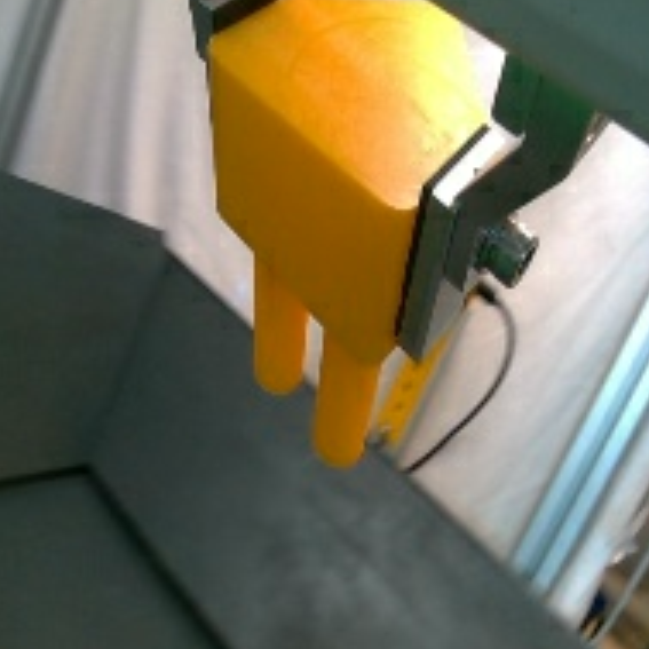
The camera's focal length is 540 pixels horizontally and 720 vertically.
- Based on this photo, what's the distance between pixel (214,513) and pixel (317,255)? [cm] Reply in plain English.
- The straight-line distance between pixel (214,513) and pixel (317,255) is 39.8 cm.
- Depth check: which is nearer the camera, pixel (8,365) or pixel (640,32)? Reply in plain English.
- Measured from the camera, the closer of pixel (8,365) and pixel (640,32) is pixel (640,32).
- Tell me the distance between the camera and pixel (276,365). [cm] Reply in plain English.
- As far as I can tell, pixel (276,365) is 19.2 cm from the camera.
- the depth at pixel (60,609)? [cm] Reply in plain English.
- Pixel (60,609) appears at a camera distance of 37.5 cm.
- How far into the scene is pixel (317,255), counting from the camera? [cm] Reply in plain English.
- Relative to the camera, pixel (317,255) sits at a depth of 13.1 cm.
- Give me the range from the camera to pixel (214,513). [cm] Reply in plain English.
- Pixel (214,513) lies at roughly 48.8 cm from the camera.
